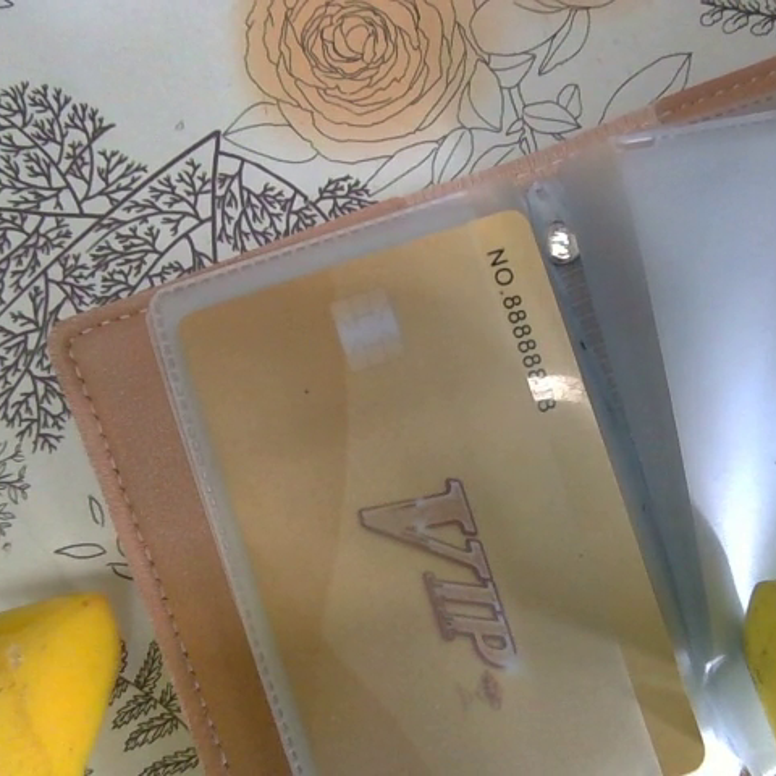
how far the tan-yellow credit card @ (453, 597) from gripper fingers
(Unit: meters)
Close to 0.006 meters.
